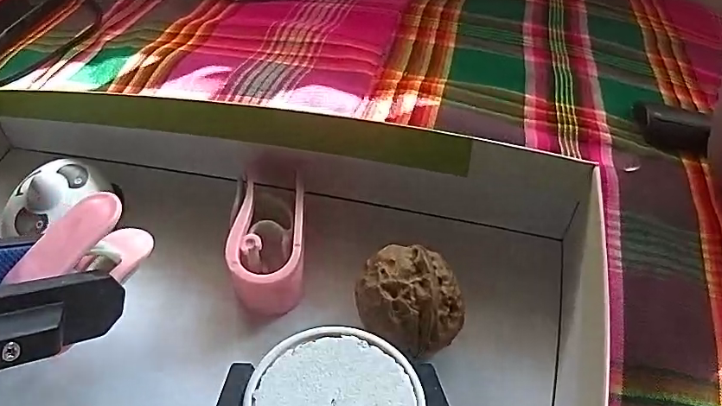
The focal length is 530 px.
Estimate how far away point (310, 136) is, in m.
0.162
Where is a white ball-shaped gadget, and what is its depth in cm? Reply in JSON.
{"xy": [51, 193], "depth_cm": 16.1}
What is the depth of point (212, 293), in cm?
16.0
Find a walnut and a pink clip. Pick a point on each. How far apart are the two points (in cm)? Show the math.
Walnut: pixel (408, 299), depth ≈ 12.9 cm
Pink clip: pixel (70, 230), depth ≈ 13.0 cm
Gap across the image ≈ 9.0 cm
Depth gap = 13.0 - 12.9 = 0.1 cm
Distance = √(gap across the image² + depth gap²) = √(9.0² + 0.1²) = 9.0 cm
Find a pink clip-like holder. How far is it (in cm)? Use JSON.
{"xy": [265, 248], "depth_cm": 15.3}
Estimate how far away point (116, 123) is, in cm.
18.2
